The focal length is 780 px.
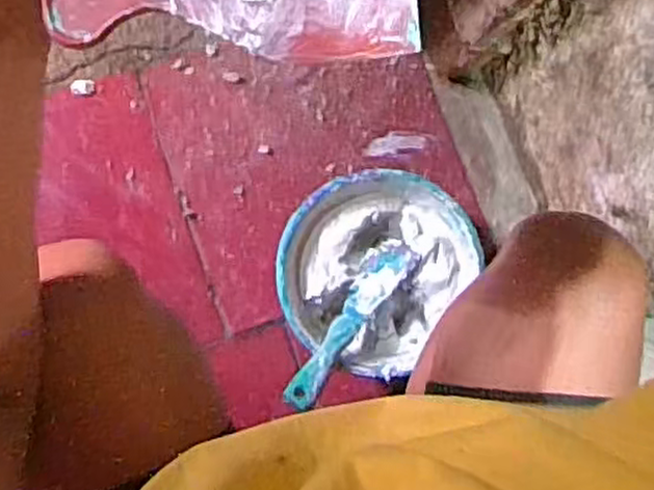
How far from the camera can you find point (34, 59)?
35.5cm

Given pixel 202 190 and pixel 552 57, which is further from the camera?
pixel 202 190

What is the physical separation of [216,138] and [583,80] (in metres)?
0.38

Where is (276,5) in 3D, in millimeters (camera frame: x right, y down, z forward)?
(-19, -91, 296)

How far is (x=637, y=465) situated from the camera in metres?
0.30

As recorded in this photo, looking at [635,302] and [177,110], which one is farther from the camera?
[177,110]

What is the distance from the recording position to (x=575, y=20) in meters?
0.64

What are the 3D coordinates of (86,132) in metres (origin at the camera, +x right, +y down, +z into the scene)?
(-0.249, -0.117, 0.814)

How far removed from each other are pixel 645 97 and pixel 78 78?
1.810 ft

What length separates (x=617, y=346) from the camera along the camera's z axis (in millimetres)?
501

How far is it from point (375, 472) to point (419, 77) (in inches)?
23.75

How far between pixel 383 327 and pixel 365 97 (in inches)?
9.91

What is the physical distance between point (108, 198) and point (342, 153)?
0.821 ft

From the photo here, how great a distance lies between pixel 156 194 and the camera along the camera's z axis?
32.24 inches

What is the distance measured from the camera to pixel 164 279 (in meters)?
0.81

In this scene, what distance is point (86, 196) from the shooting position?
31.62 inches

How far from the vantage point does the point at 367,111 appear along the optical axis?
33.51 inches

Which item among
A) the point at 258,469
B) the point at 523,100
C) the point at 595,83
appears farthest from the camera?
the point at 523,100

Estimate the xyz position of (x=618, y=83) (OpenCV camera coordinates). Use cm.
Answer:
(23.0, -12.8, 61.6)

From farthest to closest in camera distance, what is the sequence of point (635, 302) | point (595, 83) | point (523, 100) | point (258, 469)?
point (523, 100), point (595, 83), point (635, 302), point (258, 469)

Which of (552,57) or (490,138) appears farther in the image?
(490,138)

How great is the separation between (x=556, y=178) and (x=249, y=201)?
1.044 feet

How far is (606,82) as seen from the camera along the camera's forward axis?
629 millimetres
